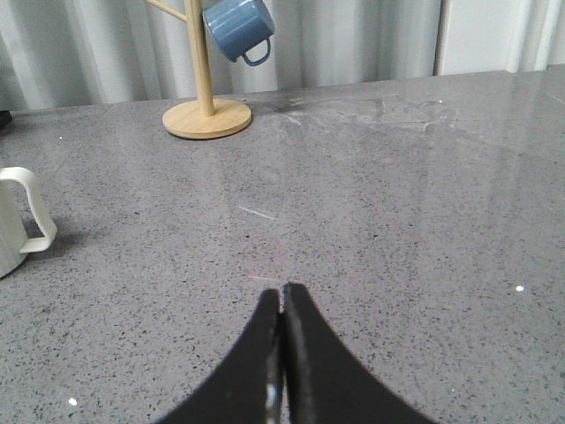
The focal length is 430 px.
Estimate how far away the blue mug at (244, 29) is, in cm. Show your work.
Actual size ≈ 7.7 cm
Edges: (217, 44), (270, 17)
Size in pixels = √((270 − 217)² + (44 − 17)²) = 59 px
Distance = focal length × actual size / size in pixels = 430 × 7.7 / 59 = 56.1 cm
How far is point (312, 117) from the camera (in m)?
0.630
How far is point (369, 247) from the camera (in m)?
0.368
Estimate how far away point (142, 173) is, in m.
0.509
